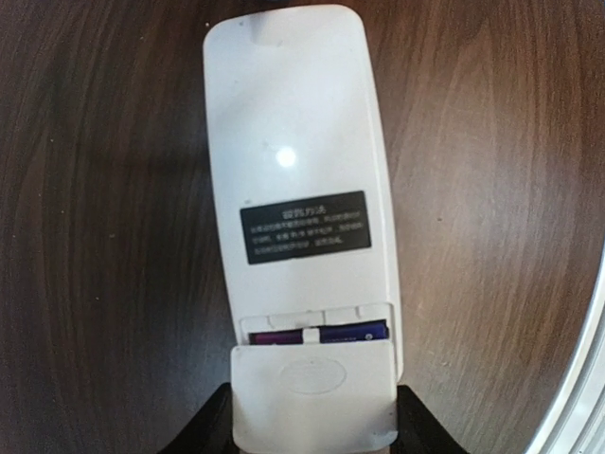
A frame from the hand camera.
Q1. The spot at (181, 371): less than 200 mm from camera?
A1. yes

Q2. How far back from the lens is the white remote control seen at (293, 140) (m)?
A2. The camera is 0.090 m from the white remote control seen at (293, 140).

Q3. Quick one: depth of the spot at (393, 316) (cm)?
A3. Close to 9.3 cm.

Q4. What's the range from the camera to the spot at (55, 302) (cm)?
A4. The depth is 11.9 cm.

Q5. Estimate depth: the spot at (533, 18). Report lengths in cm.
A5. About 9.9 cm from the camera.

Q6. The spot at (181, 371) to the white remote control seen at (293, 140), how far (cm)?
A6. Roughly 10.0 cm.

